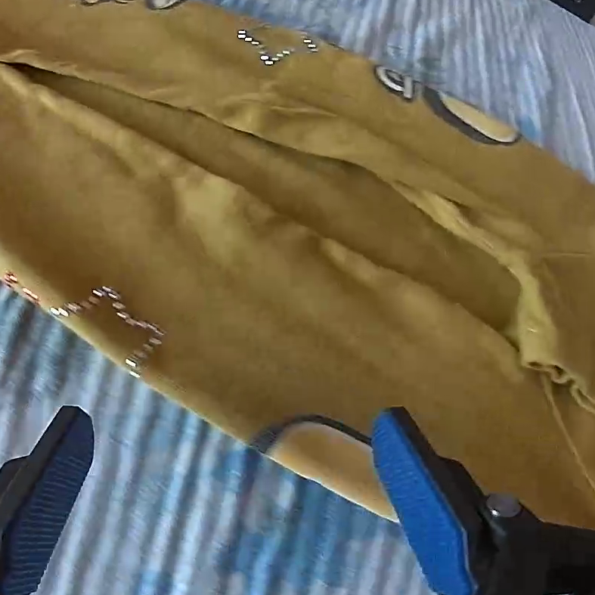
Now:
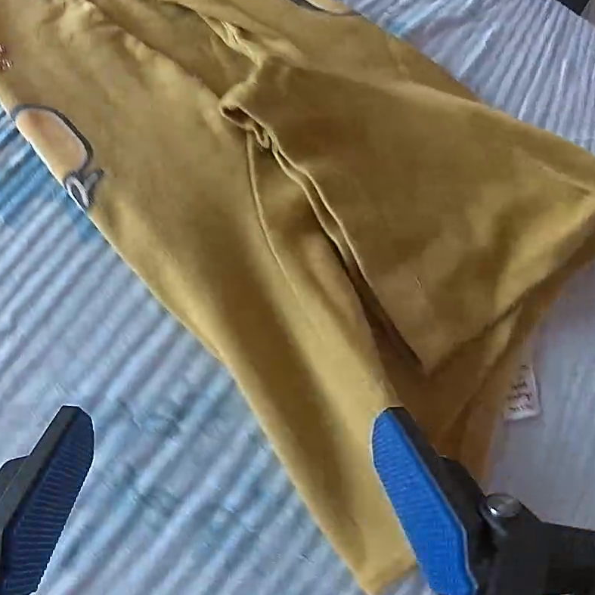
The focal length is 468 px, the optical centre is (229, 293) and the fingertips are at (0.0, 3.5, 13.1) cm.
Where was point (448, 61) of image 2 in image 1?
[580, 163]
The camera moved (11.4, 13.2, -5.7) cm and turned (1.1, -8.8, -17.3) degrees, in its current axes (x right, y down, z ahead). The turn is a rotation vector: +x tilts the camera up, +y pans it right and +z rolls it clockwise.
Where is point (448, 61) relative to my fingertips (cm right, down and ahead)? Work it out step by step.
In image 1: (580, 163)
Lens distortion: too large to triangulate
Depth by eye: about 22.9 cm
Right of the camera: about 12.9 cm
Down from the camera: about -13.6 cm
From the fingertips = (right, down, depth) - fingertips = (12.9, -13.6, 22.9) - (0.0, 3.5, 13.1) = (12.9, -17.1, 9.8) cm
Between the fingers? no
